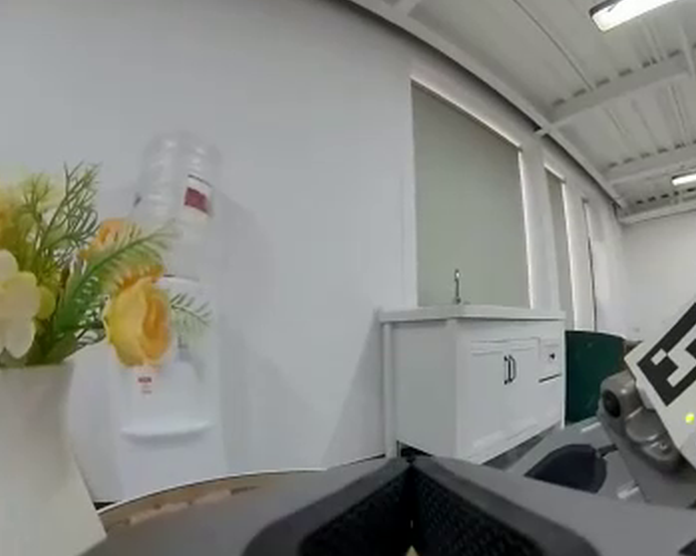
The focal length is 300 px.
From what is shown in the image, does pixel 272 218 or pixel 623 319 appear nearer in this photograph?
pixel 272 218

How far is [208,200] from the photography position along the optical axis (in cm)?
98.4

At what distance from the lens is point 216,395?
0.827m

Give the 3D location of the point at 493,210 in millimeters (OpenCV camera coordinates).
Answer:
(1166, -577, 2243)

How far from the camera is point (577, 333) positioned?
4.969ft

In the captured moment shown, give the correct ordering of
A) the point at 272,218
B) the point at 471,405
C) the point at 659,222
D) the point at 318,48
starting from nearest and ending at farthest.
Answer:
the point at 471,405 < the point at 272,218 < the point at 318,48 < the point at 659,222

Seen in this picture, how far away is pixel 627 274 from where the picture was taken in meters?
3.680

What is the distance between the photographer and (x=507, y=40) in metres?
1.867

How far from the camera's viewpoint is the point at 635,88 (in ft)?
5.523

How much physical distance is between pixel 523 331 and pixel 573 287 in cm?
239.9

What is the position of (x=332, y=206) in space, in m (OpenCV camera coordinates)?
(-0.081, -0.348, 1.464)

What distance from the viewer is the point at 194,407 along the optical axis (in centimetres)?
79.3

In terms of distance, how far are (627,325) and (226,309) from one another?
5386 mm

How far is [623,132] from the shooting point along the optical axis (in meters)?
2.451

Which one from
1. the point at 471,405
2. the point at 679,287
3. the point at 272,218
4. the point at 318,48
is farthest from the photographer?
the point at 679,287

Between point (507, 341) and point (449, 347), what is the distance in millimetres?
331

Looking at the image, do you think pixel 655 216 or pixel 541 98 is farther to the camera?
pixel 655 216

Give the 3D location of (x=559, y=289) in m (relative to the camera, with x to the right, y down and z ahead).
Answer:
(2.226, 0.096, 2.692)

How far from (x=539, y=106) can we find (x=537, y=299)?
6.403 feet

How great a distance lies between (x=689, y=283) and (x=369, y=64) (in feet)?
17.313

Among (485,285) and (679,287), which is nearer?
(485,285)

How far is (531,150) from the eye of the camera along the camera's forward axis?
8.629ft

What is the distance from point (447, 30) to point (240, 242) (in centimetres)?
221.7
